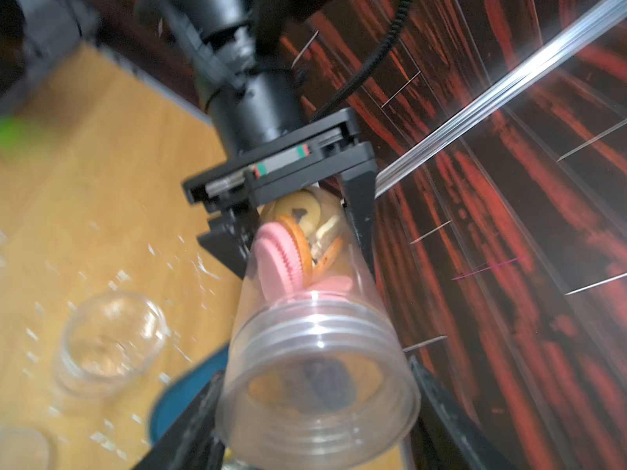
depth reading for pixel (95, 286): 298 millimeters
pixel (80, 29) or pixel (49, 388) farther away: pixel (80, 29)
pixel (109, 407) camera distance: 261 millimeters
pixel (430, 45) depth from viewpoint: 570 millimeters
pixel (471, 128) observed depth: 683 millimeters
camera depth of pixel (577, 182): 481 millimeters
